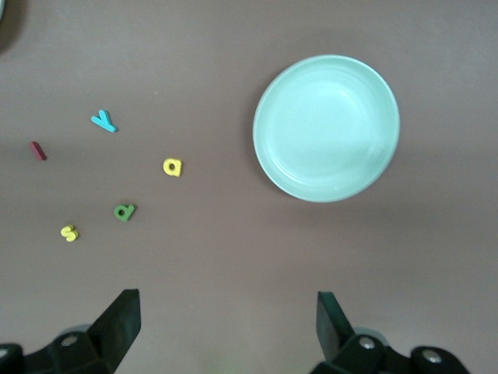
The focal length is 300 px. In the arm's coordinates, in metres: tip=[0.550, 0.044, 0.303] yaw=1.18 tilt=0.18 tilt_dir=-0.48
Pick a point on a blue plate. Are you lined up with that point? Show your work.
Blue plate: at (325, 130)
Where the gripper would land: (244, 170)
Gap right in the image ≈ 0.117 m
Gap up in the image ≈ 0.059 m
Image right, in the arm's axes = (cos(yaw), sin(yaw)) = (cos(1.18), sin(1.18)) = (0.381, 0.925)
Image up, in the arm's axes = (-sin(yaw), cos(yaw)) = (-0.925, 0.381)
Move = gap right × image right + gap up × image up = 0.117 × (0.381, 0.925) + 0.059 × (-0.925, 0.381) = (-0.010, 0.131) m
New position = tip + move = (0.550, 0.044) + (-0.010, 0.131) = (0.540, 0.175) m
Distance to move = √((-0.010)² + 0.131²) = 0.131 m
Lined up (within 0.02 m)? 0.131 ≥ 0.02, so no
